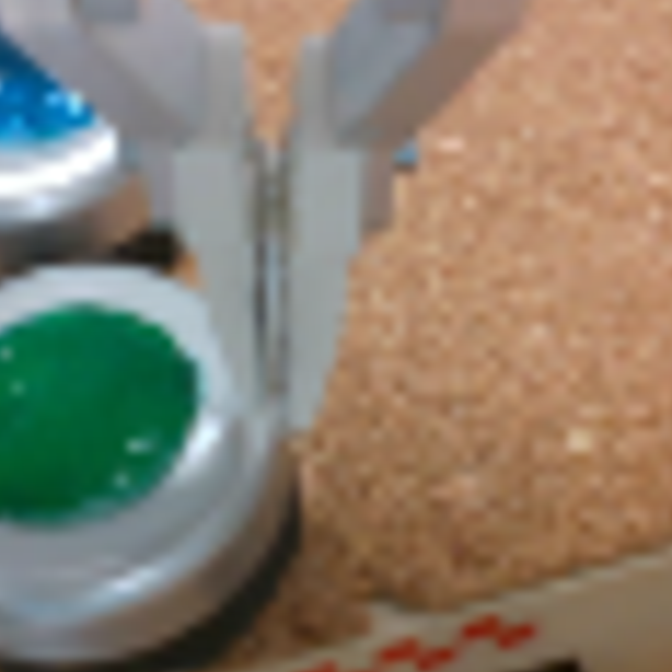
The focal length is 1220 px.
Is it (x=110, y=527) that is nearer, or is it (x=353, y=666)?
(x=110, y=527)

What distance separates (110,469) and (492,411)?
85 millimetres

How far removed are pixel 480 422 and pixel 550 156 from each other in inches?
2.96

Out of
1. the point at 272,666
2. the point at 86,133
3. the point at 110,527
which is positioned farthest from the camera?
the point at 86,133

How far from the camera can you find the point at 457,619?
22.0cm

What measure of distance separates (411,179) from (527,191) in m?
0.03

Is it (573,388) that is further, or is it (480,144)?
(480,144)

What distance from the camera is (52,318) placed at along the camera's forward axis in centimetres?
20.3

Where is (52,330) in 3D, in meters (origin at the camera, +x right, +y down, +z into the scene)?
(-0.047, -0.001, 0.201)

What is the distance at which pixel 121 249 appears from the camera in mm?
246

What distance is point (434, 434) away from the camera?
0.24 meters

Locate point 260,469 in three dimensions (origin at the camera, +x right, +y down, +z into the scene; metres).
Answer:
(-0.012, 0.022, 0.196)

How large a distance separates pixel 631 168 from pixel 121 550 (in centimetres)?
15.4

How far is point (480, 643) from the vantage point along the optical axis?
232 millimetres

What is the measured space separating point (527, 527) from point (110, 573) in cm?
8.1

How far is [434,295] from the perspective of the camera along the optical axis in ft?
0.85

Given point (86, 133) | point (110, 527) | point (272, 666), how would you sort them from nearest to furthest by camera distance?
1. point (110, 527)
2. point (272, 666)
3. point (86, 133)

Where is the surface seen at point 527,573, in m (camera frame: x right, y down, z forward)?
(0.034, 0.043, 0.221)

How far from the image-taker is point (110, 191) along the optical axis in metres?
0.23

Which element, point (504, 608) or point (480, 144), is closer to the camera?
point (504, 608)

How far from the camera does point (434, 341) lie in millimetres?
251

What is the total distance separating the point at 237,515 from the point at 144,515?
15 mm

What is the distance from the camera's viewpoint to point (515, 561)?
221 mm
